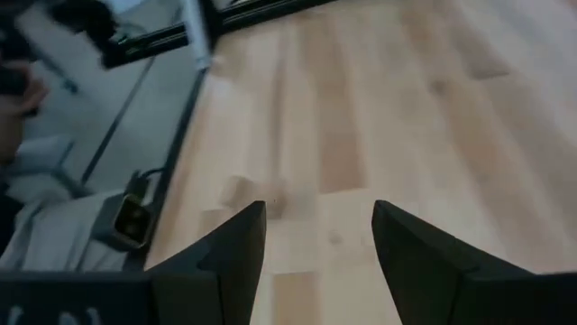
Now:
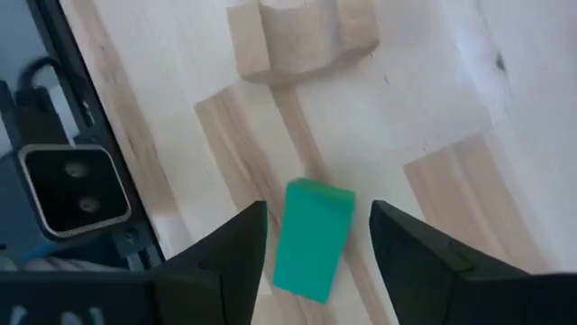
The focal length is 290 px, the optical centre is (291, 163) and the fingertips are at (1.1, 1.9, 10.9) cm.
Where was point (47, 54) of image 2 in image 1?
[162, 167]
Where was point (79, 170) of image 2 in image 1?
[138, 215]
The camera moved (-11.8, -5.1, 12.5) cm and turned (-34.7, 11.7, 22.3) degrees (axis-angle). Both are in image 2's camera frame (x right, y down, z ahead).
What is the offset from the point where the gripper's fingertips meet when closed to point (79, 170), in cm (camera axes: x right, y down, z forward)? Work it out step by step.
In image 1: (138, 215)
Lens distortion: small
Corrected for the turn = (138, 215) rotated by (34.7, -11.7, -22.3) degrees = (50, 110)
Parallax in y = 110 − 170 = -60 px
Pixels from centre = 110 − 163 = -53 px
Depth = (focal length × move down − pixels from centre × move ahead) / parallax = (290 × (-5.1) − (-53) × 12.5) / (-60) = (-1479 − (-662.5)) / (-60) = -816.5 / (-60) = 13.6 cm
Right of the camera ≈ -10.1 cm
Down from the camera ≈ 0.3 cm
From the fingertips = (right, down, depth) − fingertips = (-10.1, 0.3, 13.6) − (1.1, 1.9, 10.9) = (-11.2, -1.6, 2.7) cm
Between the fingers? no
